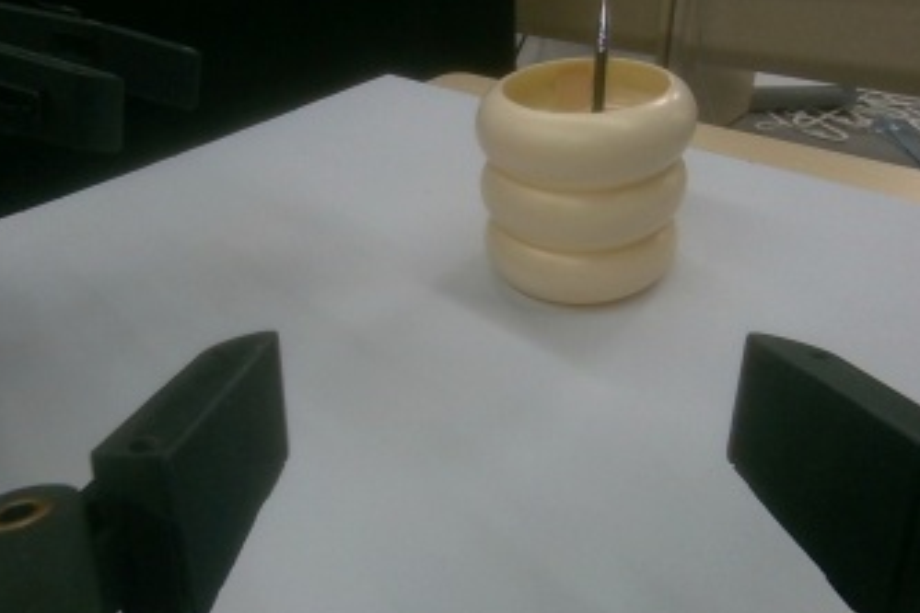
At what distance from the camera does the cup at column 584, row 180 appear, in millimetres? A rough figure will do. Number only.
260

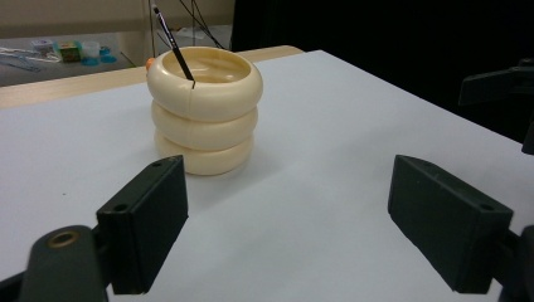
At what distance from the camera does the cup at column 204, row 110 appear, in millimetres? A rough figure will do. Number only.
217

